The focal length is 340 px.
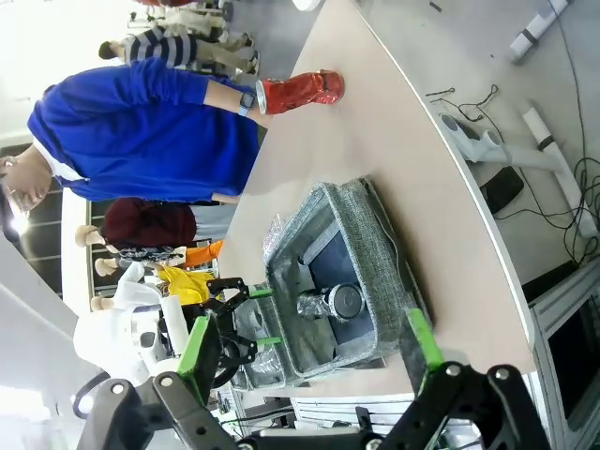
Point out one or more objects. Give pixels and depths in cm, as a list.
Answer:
- basket [377, 246]: 37.8 cm
- black can [328, 302]: 49.4 cm
- red can [300, 91]: 45.6 cm

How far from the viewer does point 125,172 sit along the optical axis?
778mm

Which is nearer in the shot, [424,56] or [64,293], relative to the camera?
[424,56]

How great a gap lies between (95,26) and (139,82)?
156.95 inches

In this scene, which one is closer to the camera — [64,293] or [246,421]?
[246,421]

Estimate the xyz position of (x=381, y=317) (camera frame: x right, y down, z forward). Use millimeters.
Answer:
(86, 91, 348)

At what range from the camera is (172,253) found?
2.332 metres

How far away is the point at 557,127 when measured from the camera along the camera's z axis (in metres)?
0.835

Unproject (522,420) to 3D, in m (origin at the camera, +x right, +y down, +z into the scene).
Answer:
(0.057, 0.049, 0.065)

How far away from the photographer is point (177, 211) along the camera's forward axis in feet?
7.182

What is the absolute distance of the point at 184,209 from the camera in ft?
7.315

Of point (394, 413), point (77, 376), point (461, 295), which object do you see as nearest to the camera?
point (461, 295)

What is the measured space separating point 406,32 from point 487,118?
61.4 cm

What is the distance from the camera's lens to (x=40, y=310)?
2.933 m

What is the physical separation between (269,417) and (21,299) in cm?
264.6

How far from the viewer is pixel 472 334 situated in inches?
12.72

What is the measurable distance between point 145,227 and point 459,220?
2.063 metres

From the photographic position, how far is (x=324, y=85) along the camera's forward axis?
46.6 cm
